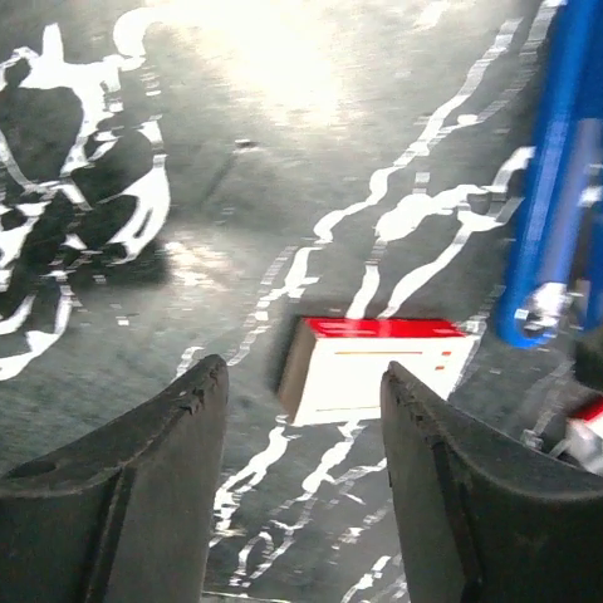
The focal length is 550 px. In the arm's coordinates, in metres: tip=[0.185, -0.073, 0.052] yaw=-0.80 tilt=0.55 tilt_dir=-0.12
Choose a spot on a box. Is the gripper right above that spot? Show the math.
Box: at (344, 348)
Spot straight below the gripper: (250, 301)
Offset right in the image ~ 0.028 m
Offset up in the image ~ -0.017 m
Image right, in the arm's axes = (cos(yaw), sin(yaw)) = (cos(-0.80), sin(-0.80)) = (0.697, -0.717)
Image up, in the arm's axes = (-sin(yaw), cos(yaw)) = (0.717, 0.697)
Move = offset right * image right + offset up * image up = 0.028 * (0.697, -0.717) + (-0.017) * (0.717, 0.697) = (0.007, -0.032) m
New position = tip + move = (0.185, -0.073) + (0.007, -0.032) = (0.192, -0.105) m
Length of the move = sqrt(0.007**2 + (-0.032)**2) = 0.033 m
Lined up (within 0.02 m)? 0.033 >= 0.02, so no
